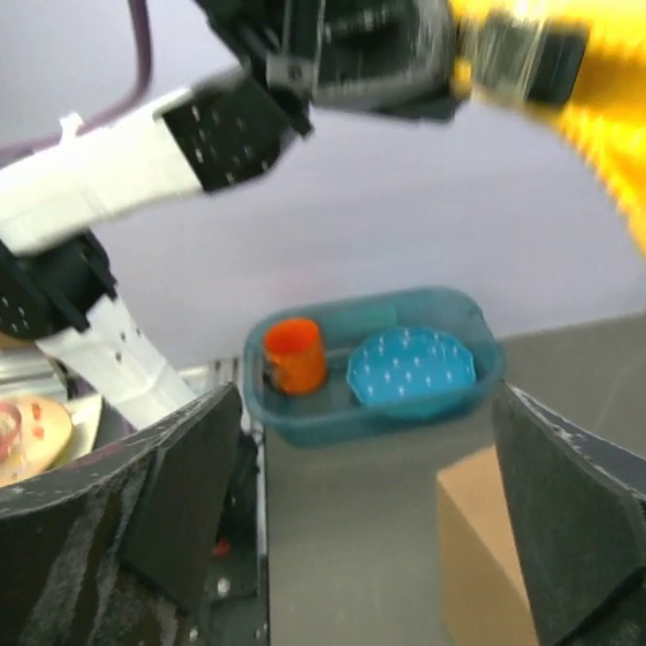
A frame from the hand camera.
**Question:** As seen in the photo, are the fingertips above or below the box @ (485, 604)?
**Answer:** above

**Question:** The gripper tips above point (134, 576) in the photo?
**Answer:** yes

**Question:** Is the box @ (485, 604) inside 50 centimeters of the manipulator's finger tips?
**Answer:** yes

